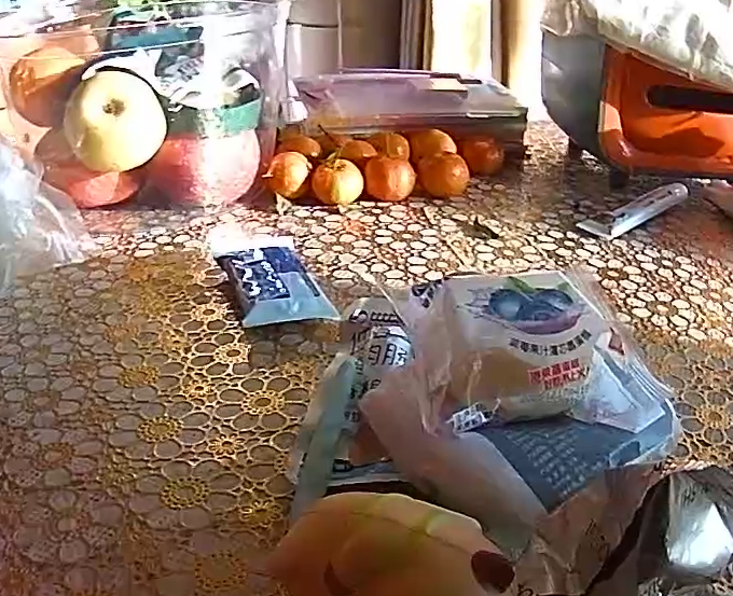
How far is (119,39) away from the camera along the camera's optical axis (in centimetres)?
54.0

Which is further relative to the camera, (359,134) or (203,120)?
(359,134)

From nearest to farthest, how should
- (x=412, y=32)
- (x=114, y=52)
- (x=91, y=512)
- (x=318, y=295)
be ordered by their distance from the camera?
(x=91, y=512), (x=318, y=295), (x=114, y=52), (x=412, y=32)

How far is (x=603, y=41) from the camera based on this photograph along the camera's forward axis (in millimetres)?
554

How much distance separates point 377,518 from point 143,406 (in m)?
0.168

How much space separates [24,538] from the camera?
28.2 cm

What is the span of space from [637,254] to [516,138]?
17.9cm

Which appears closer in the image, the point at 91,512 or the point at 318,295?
the point at 91,512

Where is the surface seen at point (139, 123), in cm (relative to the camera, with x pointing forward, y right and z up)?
(49.9, -14.3, 11.5)

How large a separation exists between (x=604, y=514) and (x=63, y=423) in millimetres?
241

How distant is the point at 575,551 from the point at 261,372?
0.191 m

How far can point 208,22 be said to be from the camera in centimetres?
52.5

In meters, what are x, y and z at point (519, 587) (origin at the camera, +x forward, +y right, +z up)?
(0.223, 0.046, -0.083)

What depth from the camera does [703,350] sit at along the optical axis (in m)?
0.416

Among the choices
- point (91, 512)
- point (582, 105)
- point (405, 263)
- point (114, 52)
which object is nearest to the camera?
point (91, 512)

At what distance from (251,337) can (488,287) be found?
16.0 centimetres

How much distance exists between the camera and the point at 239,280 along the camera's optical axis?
444mm

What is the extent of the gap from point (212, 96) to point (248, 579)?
0.363 meters

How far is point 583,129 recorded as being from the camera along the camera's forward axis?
0.621 m

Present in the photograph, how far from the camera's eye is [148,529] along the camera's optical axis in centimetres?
29.1

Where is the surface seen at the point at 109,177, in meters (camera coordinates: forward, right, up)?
(0.540, -0.176, 0.088)

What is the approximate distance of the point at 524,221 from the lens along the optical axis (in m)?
0.560
